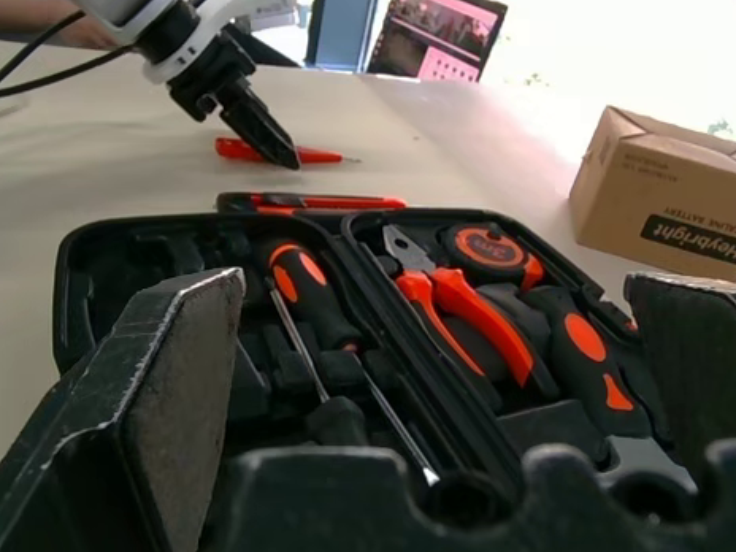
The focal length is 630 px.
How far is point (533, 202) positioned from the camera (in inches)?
22.14

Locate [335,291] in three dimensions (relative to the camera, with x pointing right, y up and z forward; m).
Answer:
(-0.016, -0.008, 0.324)

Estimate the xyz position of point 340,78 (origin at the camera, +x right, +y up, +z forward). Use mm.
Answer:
(-34, 246, 778)

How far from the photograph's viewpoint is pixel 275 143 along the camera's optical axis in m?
0.494

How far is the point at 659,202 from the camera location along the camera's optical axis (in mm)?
469

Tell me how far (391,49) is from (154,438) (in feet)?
4.667

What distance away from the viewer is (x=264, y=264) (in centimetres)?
34.1

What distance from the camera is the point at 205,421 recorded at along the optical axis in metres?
0.080

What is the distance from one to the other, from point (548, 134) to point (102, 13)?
511 mm

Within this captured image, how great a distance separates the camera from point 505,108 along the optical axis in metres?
0.804

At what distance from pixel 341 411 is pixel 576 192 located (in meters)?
0.383

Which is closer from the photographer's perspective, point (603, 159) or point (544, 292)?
point (544, 292)

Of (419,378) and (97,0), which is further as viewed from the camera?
(97,0)

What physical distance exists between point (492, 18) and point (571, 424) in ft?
3.434

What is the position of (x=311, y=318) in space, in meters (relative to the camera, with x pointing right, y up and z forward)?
(-0.027, -0.020, 0.301)

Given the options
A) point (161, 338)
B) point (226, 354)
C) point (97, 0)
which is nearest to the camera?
point (161, 338)

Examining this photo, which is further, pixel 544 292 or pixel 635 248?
pixel 635 248

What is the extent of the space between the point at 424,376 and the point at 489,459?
0.154 feet

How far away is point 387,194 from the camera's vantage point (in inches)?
20.00

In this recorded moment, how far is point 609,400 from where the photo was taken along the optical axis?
28.5 centimetres

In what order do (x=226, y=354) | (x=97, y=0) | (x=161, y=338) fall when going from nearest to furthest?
(x=161, y=338) → (x=226, y=354) → (x=97, y=0)

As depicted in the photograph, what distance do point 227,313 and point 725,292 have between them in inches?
2.79

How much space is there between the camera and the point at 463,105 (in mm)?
779
